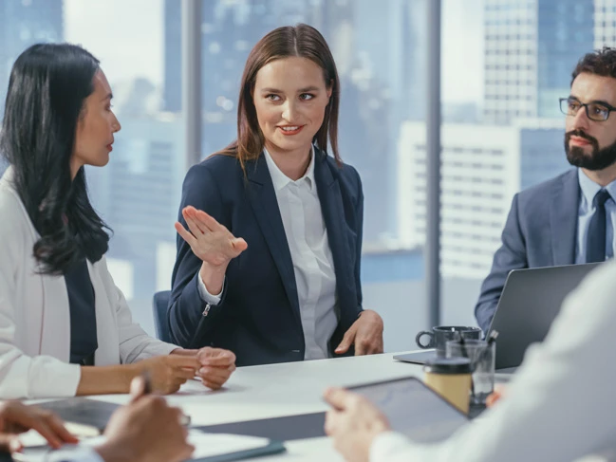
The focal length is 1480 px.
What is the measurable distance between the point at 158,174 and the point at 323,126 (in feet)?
8.06

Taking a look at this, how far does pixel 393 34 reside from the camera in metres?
8.46

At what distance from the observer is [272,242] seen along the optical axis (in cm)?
468

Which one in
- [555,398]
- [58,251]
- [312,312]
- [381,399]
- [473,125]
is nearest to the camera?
[555,398]

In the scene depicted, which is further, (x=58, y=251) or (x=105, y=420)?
(x=58, y=251)

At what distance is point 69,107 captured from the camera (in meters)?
3.71

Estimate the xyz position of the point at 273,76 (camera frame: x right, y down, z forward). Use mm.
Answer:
(-111, -503, 4799)

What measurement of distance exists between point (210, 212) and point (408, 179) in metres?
4.09

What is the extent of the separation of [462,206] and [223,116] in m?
1.87

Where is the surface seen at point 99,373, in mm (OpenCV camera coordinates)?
(-480, 327, 3396)

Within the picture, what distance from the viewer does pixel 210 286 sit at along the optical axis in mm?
4294

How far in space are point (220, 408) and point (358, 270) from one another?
1.94 metres

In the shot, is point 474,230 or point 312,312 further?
point 474,230

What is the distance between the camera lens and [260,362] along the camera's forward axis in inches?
184

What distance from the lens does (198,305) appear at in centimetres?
430

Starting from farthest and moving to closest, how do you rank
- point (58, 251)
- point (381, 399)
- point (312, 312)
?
point (312, 312)
point (58, 251)
point (381, 399)

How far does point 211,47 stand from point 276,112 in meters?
2.86

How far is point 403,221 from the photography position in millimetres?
8688

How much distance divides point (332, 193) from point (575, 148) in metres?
0.93

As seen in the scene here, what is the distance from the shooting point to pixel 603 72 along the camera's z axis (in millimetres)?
5357

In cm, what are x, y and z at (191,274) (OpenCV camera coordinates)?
(-36, 13, 452)

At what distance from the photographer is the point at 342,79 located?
8.21m
